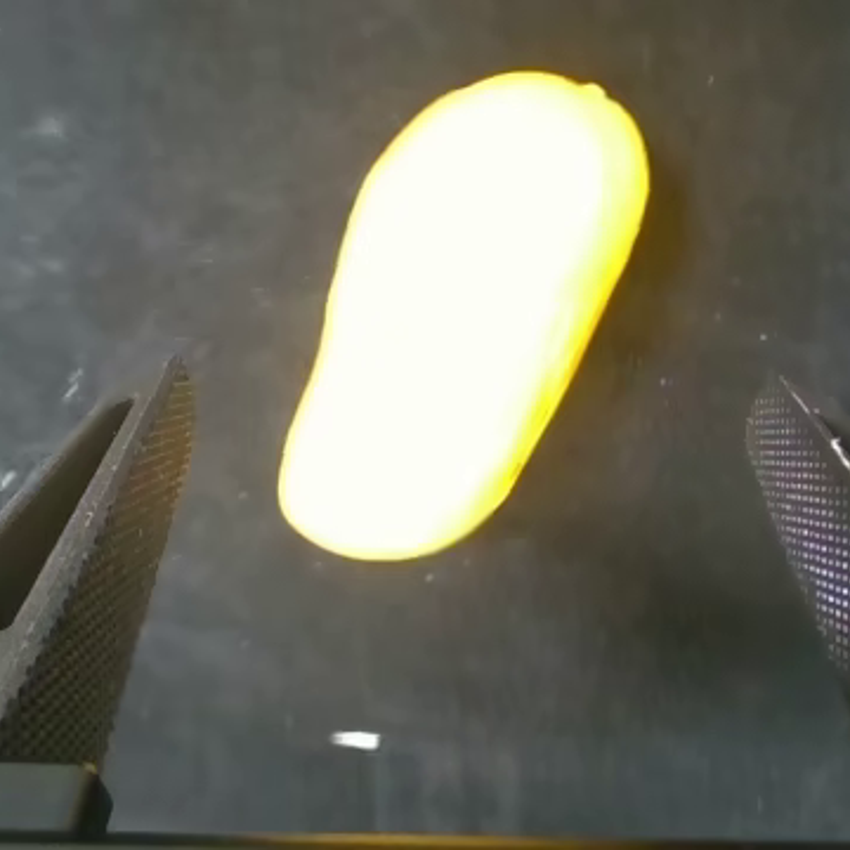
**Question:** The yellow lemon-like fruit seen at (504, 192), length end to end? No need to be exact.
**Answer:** Roughly 120 mm.

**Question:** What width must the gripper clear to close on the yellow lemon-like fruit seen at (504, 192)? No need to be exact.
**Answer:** Maybe 56 mm.

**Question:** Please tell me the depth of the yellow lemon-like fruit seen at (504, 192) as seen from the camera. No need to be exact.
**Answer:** Depth: 148 mm.

